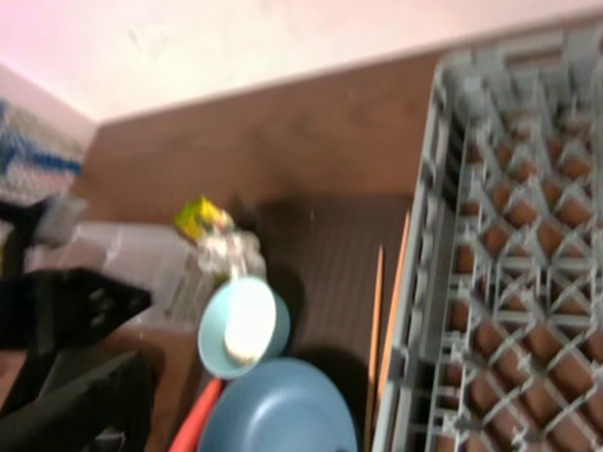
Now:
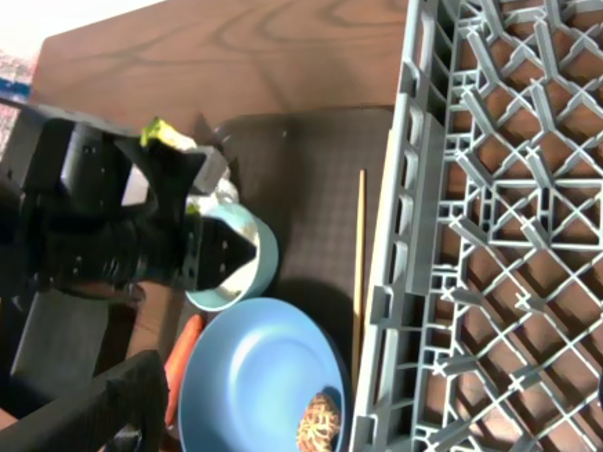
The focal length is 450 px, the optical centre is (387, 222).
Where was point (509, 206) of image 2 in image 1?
[512, 282]
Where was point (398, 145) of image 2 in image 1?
[416, 226]
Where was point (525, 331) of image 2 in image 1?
[526, 399]
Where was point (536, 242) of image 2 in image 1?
[535, 314]
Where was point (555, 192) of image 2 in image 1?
[552, 271]
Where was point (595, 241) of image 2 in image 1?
[588, 314]
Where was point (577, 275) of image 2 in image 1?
[573, 346]
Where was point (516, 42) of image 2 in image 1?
[516, 144]
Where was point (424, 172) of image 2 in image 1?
[437, 251]
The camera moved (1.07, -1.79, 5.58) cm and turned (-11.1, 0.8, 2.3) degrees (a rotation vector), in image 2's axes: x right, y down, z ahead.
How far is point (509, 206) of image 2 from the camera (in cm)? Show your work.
In image 1: (512, 282)
Lens distortion: small
Corrected for the turn = (512, 282) rotated by (11.1, -0.8, -2.3) degrees = (505, 190)
Disparity in y = 190 - 206 = -16 px
Pixels from centre = 190 - 222 = -32 px
Depth = (focal length * move down - pixels from centre * move ahead) / disparity = (450 * (-1.79) - (-32) * 5.58) / (-16) = (-805.5 - (-178.56)) / (-16) = -626.94 / (-16) = 39.2 cm
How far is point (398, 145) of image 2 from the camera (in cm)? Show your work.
In image 1: (416, 226)
Lens distortion: small
Corrected for the turn = (416, 226) rotated by (11.1, -0.8, -2.3) degrees = (408, 137)
Disparity in x = 408 - 398 = 10 px
Pixels from centre = 408 - 387 = 21 px
Depth = (focal length * move right - pixels from centre * move ahead) / disparity = (450 * 1.07 - 21 * 5.58) / 10 = (481.5 - 117.18) / 10 = 364.32 / 10 = 36.4 cm
